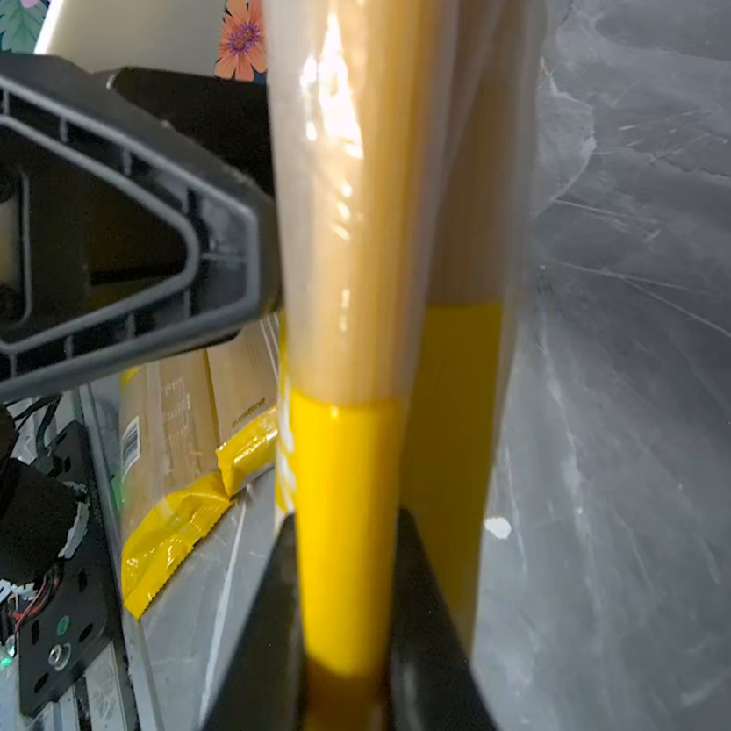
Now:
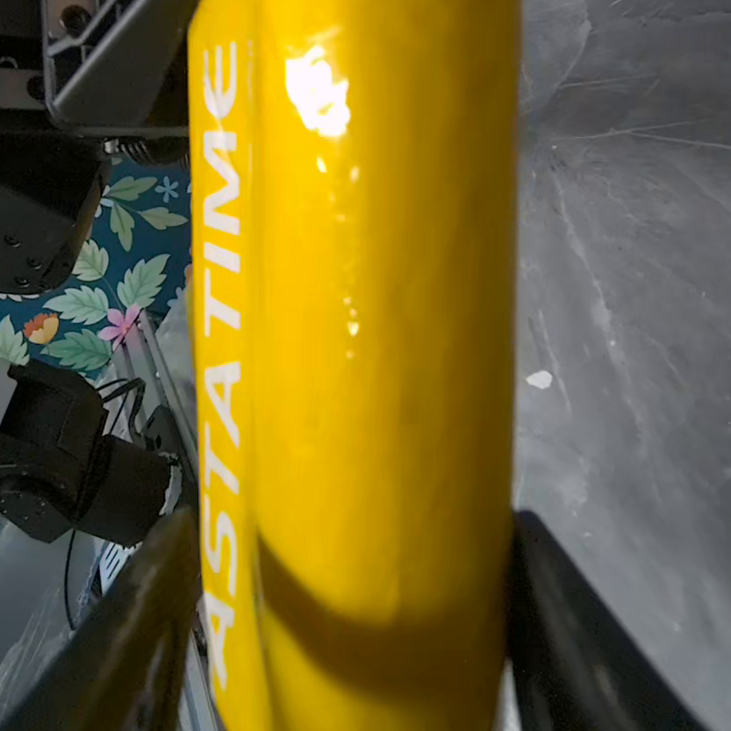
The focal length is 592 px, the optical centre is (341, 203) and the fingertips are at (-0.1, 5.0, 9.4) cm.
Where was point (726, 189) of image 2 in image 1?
[715, 377]
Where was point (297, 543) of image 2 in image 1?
out of view
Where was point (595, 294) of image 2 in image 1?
[567, 449]
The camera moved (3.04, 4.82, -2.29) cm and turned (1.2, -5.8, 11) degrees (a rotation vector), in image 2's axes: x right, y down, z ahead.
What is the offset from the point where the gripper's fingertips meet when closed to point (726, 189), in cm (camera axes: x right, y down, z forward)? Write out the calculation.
Match in image 1: (715, 377)
Lens distortion: small, but non-square pixels can throw off triangulation
Depth by eye ≈ 26.4 cm
Right of the camera = (x - centre x) * depth / focal length = (726 - 341) * 26.4 / 592 = 17.2 cm
Down from the camera = (y - centre y) * depth / focal length = (189 - 203) * 26.4 / 592 = -0.6 cm
Offset = (right, down, depth) - fingertips = (17.2, -0.6, 26.4) - (-0.1, 5.0, 9.4) = (17.3, -5.6, 17.0) cm
Between the fingers? no
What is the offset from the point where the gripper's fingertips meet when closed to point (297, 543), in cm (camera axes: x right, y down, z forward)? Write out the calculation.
Match in image 1: out of view, so can't triangulate
Depth by eye ≈ 7.6 cm
Right of the camera ≈ -0.6 cm
Down from the camera ≈ 4.1 cm
Offset = (right, down, depth) - fingertips = (-0.6, 4.1, 7.6) - (-0.1, 5.0, 9.4) = (-0.5, -0.9, -1.8) cm
Between the fingers? maybe
